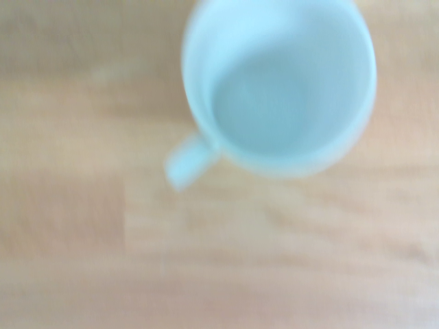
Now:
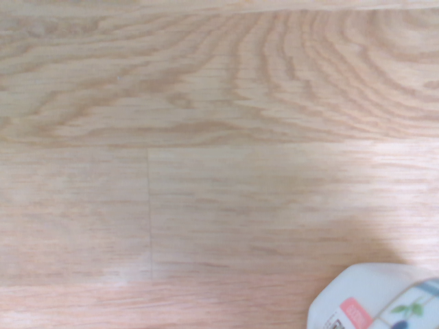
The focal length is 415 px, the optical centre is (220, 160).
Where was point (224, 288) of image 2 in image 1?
[168, 84]
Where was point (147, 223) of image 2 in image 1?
[119, 40]
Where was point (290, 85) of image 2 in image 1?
out of view
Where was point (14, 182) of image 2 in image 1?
[36, 9]
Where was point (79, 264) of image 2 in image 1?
[74, 64]
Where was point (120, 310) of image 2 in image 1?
[99, 94]
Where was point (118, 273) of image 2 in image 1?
[99, 71]
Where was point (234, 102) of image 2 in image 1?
out of view
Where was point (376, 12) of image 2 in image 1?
out of view
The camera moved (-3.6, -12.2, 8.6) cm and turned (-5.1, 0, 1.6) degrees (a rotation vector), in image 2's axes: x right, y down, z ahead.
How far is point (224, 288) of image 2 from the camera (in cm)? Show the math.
Match in image 1: (168, 84)
Lens distortion: small
Without the rotation = (168, 84) rotated by (5.1, 0, -1.6) degrees = (164, 47)
Disparity in y = 47 − 288 = -241 px
Pixels from centre = 47 − 160 = -113 px
Depth = (focal length × move down − pixels from centre × move ahead) ÷ disparity = (415 × (-12.2) − (-113) × 8.6) ÷ (-241) = (-5063 − (-971.8)) ÷ (-241) = -4091.2 ÷ (-241) = 17.0 cm
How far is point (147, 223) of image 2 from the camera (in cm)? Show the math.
Match in image 1: (119, 40)
Lens distortion: small
Without the rotation = (119, 40) rotated by (5.1, 0, -1.6) degrees = (112, 2)
Disparity in y = 2 − 223 = -221 px
Pixels from centre = 2 − 160 = -158 px
Depth = (focal length × move down − pixels from centre × move ahead) ÷ disparity = (415 × (-12.2) − (-158) × 8.6) ÷ (-221) = (-5063 − (-1358.8)) ÷ (-221) = -3704.2 ÷ (-221) = 16.8 cm
